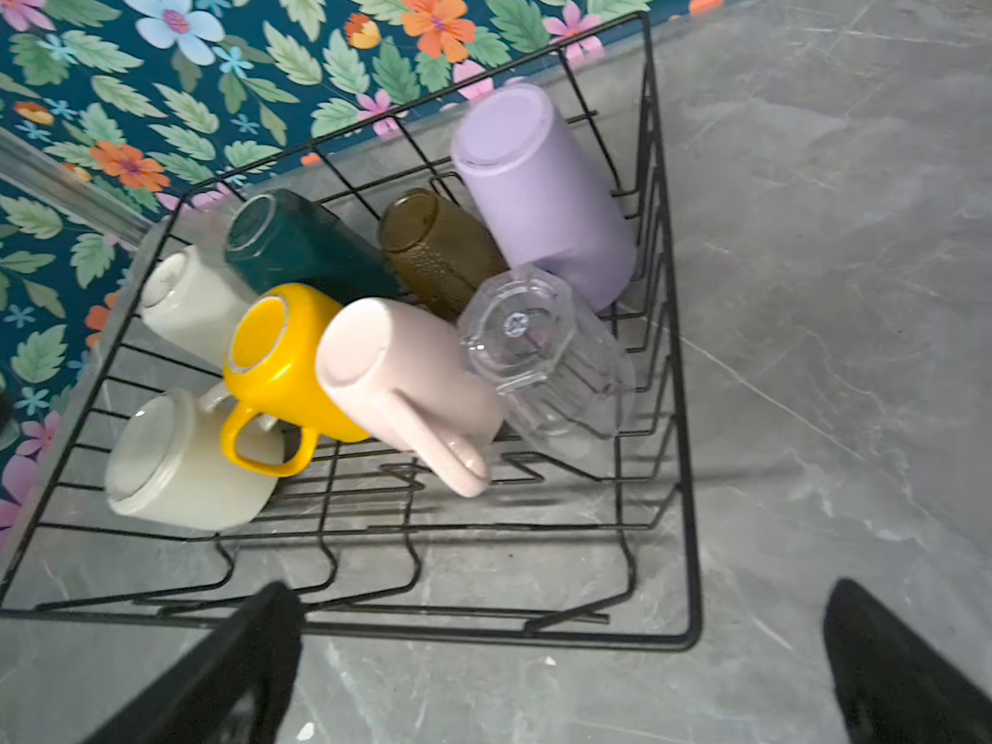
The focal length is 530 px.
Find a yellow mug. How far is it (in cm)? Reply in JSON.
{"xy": [272, 352], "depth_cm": 32.1}
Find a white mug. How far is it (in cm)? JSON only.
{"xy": [392, 375], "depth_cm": 27.7}
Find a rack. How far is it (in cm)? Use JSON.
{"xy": [565, 558], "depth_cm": 32.2}
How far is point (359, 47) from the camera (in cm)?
56.2
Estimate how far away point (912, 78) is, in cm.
36.9
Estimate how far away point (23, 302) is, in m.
0.69
